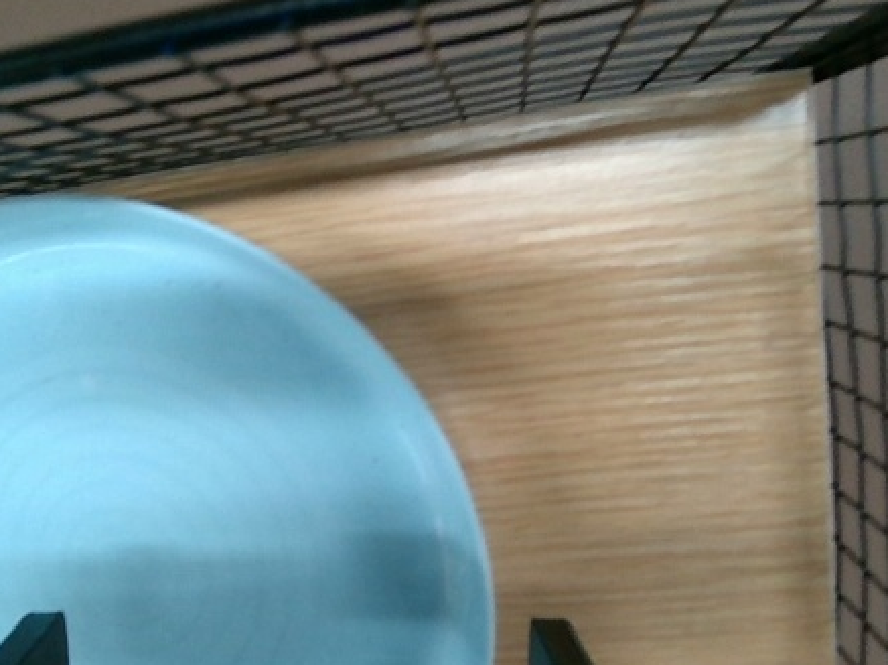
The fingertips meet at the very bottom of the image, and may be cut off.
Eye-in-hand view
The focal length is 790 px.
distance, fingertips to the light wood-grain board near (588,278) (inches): 3.8
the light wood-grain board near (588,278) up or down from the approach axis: up
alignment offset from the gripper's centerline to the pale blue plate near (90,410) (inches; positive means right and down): -2.1, -1.7
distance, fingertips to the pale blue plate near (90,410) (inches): 3.0
